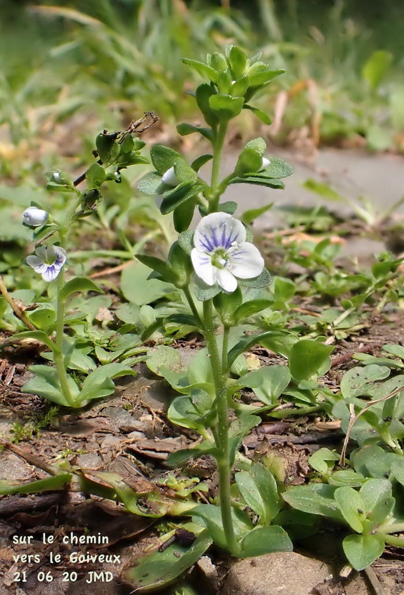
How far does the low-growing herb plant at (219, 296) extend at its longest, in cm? around 5.0 cm
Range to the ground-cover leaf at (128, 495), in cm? The depth is 10.1 cm.
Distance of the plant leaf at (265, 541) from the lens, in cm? It's 9.3 cm away.
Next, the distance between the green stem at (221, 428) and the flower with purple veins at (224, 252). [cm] I'd say 1.8 cm.
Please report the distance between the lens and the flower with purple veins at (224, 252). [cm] Its depth is about 9.0 cm.
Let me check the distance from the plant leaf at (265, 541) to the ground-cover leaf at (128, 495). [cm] The distance is about 1.7 cm.
